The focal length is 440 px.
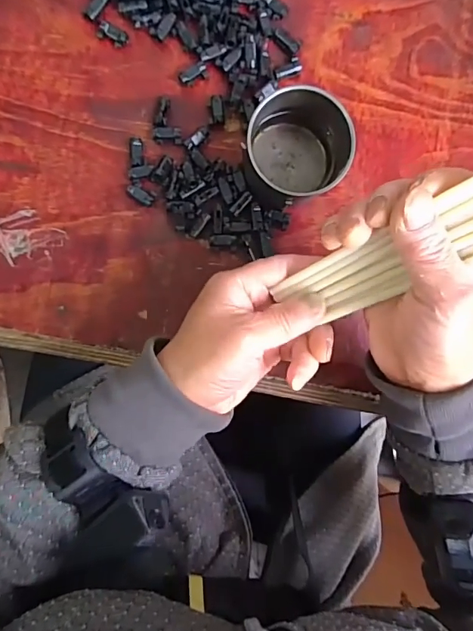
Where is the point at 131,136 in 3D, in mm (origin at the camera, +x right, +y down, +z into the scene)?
(-89, -150, 372)

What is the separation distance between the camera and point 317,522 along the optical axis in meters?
0.395

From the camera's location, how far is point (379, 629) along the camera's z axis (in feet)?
0.833

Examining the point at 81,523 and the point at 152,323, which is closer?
the point at 81,523

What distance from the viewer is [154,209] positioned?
378mm

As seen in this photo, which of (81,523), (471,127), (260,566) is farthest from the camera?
(471,127)

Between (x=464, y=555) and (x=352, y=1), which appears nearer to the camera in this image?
(x=464, y=555)

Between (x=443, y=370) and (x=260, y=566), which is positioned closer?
(x=443, y=370)

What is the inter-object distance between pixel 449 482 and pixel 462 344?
0.101 meters

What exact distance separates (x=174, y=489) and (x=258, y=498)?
8.0 centimetres

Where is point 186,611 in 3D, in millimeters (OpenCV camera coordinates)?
(-32, 189, 283)

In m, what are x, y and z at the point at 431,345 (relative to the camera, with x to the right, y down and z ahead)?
(0.106, 0.016, 0.240)

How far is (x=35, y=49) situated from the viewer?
1.214 ft

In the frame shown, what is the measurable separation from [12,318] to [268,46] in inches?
12.44

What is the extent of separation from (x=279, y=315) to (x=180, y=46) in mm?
258

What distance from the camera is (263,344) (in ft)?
0.904

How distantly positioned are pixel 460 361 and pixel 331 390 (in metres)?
0.149

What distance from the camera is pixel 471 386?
25.7cm

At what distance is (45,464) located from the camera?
280 millimetres

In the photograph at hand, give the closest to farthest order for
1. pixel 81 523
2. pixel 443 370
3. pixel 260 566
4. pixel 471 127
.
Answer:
1. pixel 443 370
2. pixel 81 523
3. pixel 260 566
4. pixel 471 127

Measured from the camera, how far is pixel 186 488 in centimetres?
37.1

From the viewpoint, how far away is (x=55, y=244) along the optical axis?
1.210 feet

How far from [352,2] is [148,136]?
21.4cm
